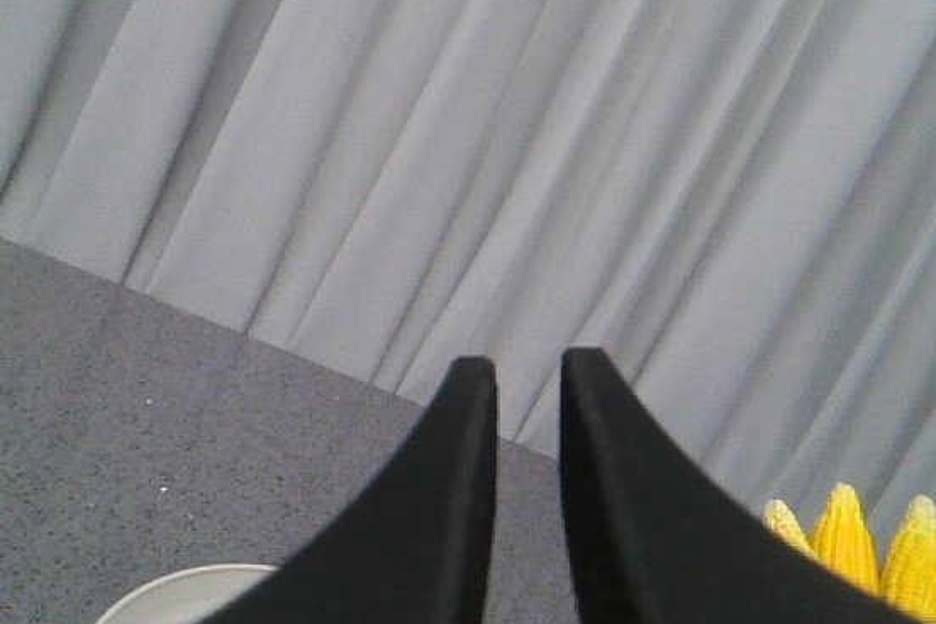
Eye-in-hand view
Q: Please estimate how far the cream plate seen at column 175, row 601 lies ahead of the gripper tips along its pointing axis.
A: Roughly 0.22 m ahead of the tips.
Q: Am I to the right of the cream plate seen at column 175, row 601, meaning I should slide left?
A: yep
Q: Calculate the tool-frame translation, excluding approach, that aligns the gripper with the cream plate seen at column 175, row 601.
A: Move the gripper 0.17 m to the left and 0.27 m down.
